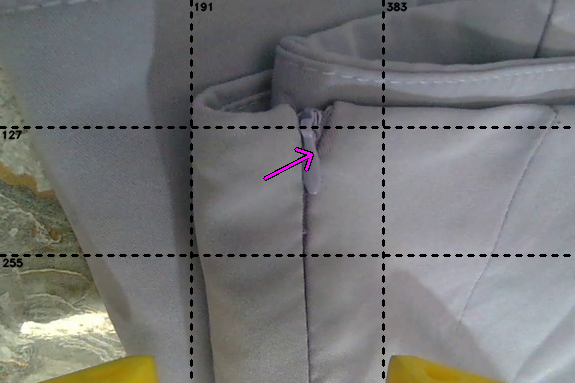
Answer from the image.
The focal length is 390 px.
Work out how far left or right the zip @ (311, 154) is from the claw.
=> 0.009 metres to the right
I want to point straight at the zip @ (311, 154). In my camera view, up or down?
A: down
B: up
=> B
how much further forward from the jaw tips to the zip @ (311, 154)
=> 0.015 metres
